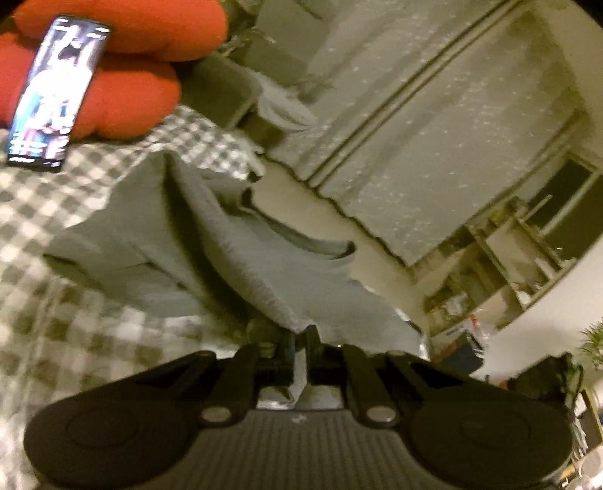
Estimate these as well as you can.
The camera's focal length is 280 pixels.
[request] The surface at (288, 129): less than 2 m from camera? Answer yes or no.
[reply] Yes
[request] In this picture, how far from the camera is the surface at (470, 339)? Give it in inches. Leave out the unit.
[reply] 54.7
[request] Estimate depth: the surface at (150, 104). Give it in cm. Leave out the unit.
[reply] 29.8
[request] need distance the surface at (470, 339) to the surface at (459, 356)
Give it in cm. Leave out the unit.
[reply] 13.3
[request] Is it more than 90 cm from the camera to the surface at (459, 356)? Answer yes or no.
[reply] Yes
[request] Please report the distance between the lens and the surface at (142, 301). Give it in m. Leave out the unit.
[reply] 0.189
